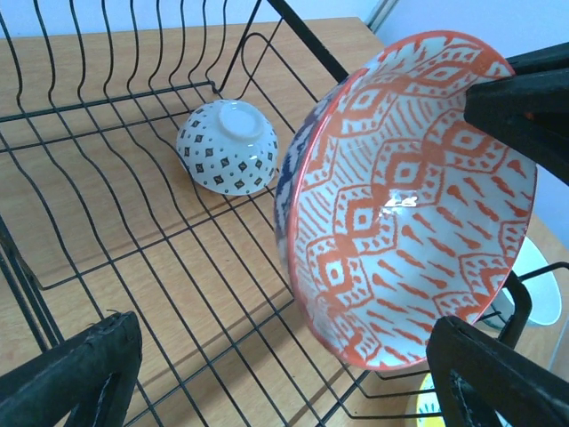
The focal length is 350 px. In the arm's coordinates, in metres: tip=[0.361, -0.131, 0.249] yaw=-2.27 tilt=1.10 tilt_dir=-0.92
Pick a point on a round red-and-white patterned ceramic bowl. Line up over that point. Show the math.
Round red-and-white patterned ceramic bowl: pixel (405, 213)
Going straight down, the gripper lands at: (166, 406)
Offset right in the image ≈ 0.073 m
Offset up in the image ≈ 0.072 m
Image right, in the arm's axes = (cos(yaw), sin(yaw)) = (cos(-2.27), sin(-2.27)) = (-0.644, -0.765)
Image up, in the arm's axes = (-sin(yaw), cos(yaw)) = (0.765, -0.644)
Move = offset right * image right + offset up * image up = 0.073 * (-0.644, -0.765) + 0.072 * (0.765, -0.644) = (0.008, -0.102) m
Goal = tip + move = (0.361, -0.131) + (0.008, -0.102) = (0.369, -0.233) m
Distance to move = sqrt(0.008^2 + (-0.102)^2) = 0.102 m
Lined up already (within 0.02 m)? 0.102 >= 0.02, so no
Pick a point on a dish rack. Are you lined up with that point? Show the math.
Dish rack: pixel (111, 220)
Going straight down, the gripper lands at: (166, 406)
Offset right in the image ≈ -0.081 m
Offset up in the image ≈ 0.150 m
Image right, in the arm's axes = (cos(yaw), sin(yaw)) = (cos(-2.27), sin(-2.27)) = (-0.644, -0.765)
Image up, in the arm's axes = (-sin(yaw), cos(yaw)) = (0.765, -0.644)
Move = offset right * image right + offset up * image up = -0.081 * (-0.644, -0.765) + 0.150 * (0.765, -0.644) = (0.167, -0.035) m
Goal = tip + move = (0.361, -0.131) + (0.167, -0.035) = (0.528, -0.166) m
Distance to move = sqrt(0.167^2 + (-0.035)^2) = 0.171 m
Lined up (within 0.02 m)? 0.171 >= 0.02, so no
